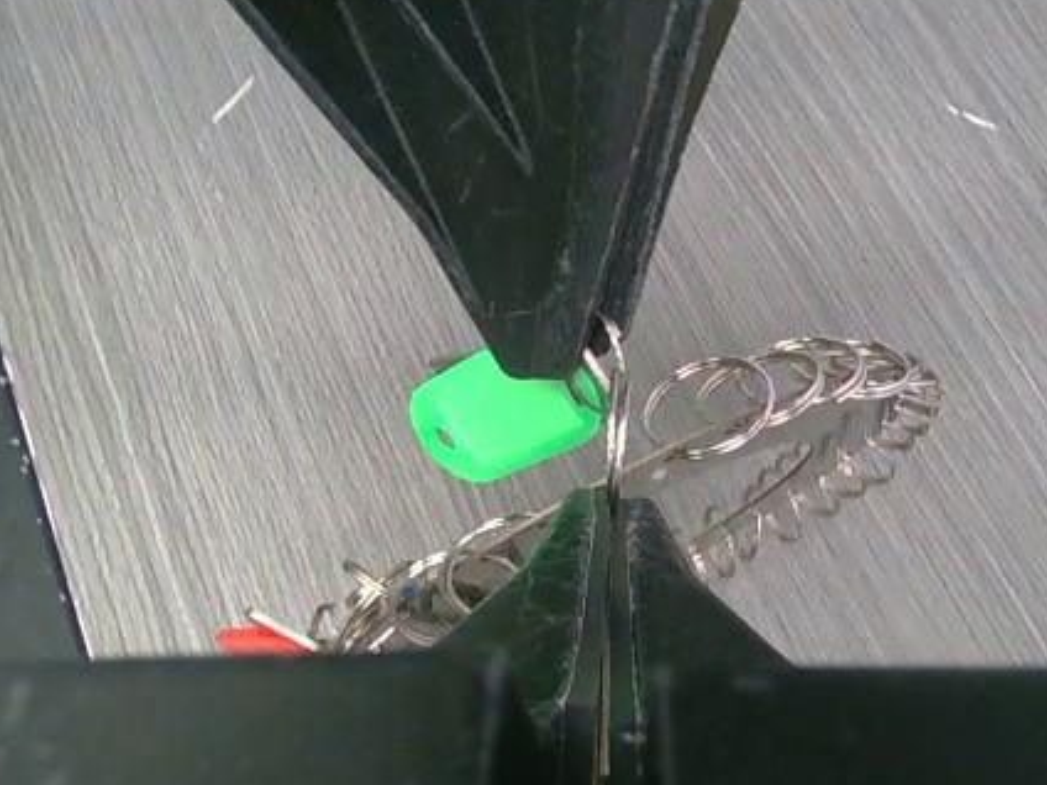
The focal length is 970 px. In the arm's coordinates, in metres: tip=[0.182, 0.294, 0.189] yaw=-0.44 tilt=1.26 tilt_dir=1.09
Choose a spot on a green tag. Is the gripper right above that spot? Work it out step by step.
Green tag: pixel (485, 423)
Spot straight below the gripper: (563, 655)
Offset right in the picture ≈ -0.021 m
Offset up in the picture ≈ 0.019 m
Picture right, in the arm's axes = (cos(yaw), sin(yaw)) = (cos(-0.44), sin(-0.44)) = (0.905, -0.426)
Picture up, in the arm's axes = (-sin(yaw), cos(yaw)) = (0.426, 0.905)
Move = offset right × picture right + offset up × picture up = -0.021 × (0.905, -0.426) + 0.019 × (0.426, 0.905) = (-0.011, 0.026) m
Goal = tip + move = (0.182, 0.294) + (-0.011, 0.026) = (0.171, 0.320) m
Length of the move = √((-0.011)² + 0.026²) = 0.028 m
Lined up (within 0.02 m)? 0.028 ≥ 0.02, so no
